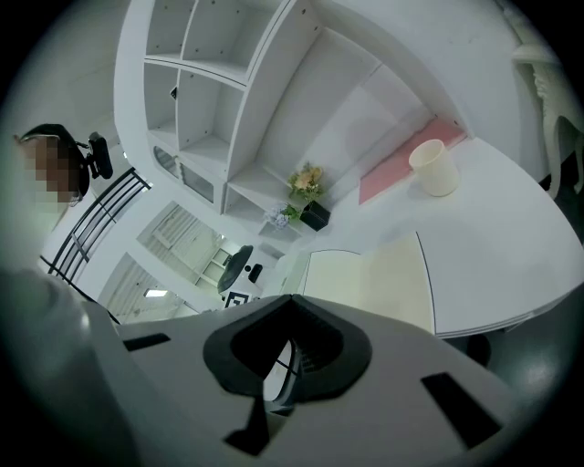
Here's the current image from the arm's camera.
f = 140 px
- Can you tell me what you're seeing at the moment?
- I see a tilted fisheye view of a white desk with built-in shelves, holding an open book, a cup and some flowers, with my black gripper in front and a person wearing a head-mounted device off to the left.
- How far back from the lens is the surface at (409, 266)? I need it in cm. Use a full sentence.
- Measured from the camera, the surface at (409, 266) is 20.7 cm away.
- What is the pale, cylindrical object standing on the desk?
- It's a cream-coloured cup.
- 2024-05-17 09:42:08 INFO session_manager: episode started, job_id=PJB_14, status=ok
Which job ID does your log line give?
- The job ID is PJB_14.
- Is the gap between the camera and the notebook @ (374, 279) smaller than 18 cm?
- No
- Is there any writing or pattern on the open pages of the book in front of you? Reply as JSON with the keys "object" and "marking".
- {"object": "open book", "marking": "none visible, the pages look blank"}
